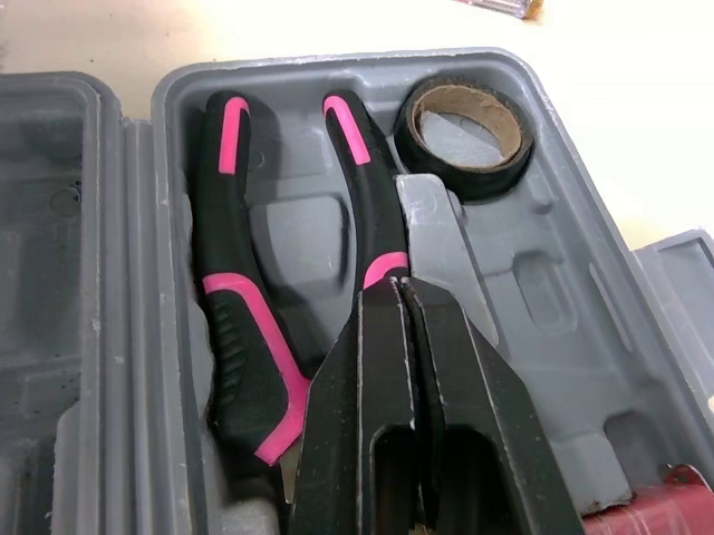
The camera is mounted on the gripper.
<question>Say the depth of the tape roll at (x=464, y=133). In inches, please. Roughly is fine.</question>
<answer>5 in</answer>
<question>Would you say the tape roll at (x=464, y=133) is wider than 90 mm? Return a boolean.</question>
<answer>false</answer>
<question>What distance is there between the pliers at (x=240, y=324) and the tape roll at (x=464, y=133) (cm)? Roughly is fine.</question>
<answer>9 cm</answer>
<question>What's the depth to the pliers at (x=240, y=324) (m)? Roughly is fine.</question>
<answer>0.09 m</answer>
